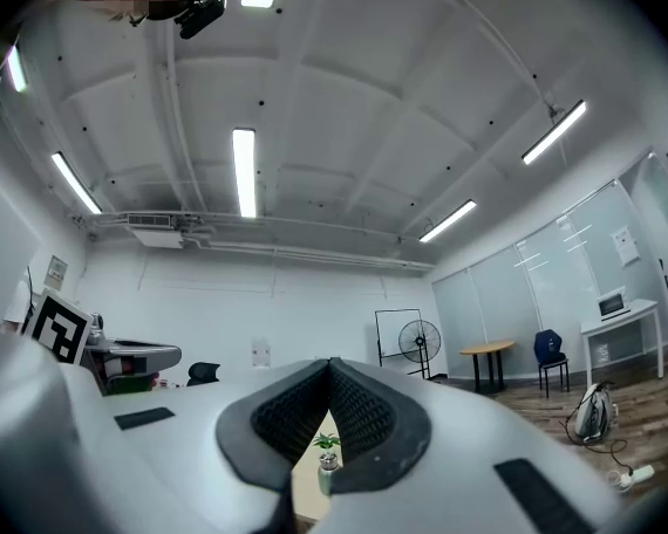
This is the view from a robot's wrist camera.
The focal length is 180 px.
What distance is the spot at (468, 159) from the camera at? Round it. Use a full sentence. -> Seen from the camera, the spot at (468, 159) lies at a depth of 2.2 metres.
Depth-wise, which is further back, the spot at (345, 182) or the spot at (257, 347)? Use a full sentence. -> Of the spot at (345, 182) and the spot at (257, 347), the one farther from the camera is the spot at (345, 182).
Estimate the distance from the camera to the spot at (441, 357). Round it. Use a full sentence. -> The distance from the camera to the spot at (441, 357) comes out to 3.4 metres.
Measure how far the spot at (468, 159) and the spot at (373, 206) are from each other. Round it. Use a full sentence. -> As the crow flies, the spot at (468, 159) to the spot at (373, 206) is 1.9 metres.
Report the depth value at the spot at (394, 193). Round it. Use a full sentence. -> By my estimate, the spot at (394, 193) is 3.1 metres from the camera.
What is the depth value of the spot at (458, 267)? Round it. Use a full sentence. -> The spot at (458, 267) is at a depth of 3.4 metres.
